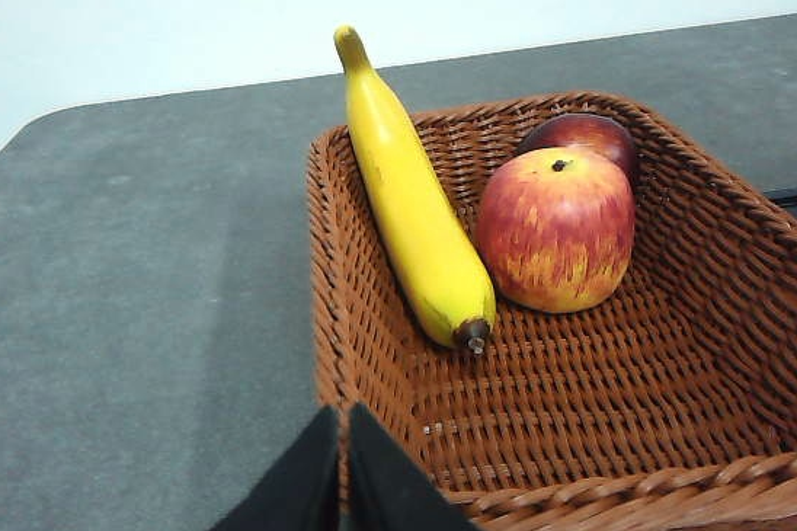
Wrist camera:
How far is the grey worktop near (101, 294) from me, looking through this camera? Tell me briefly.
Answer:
I'd estimate 0.384 m.
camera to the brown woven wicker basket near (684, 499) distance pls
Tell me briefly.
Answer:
0.169 m or so.
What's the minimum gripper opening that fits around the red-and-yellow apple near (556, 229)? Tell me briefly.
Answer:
roughly 0.067 m
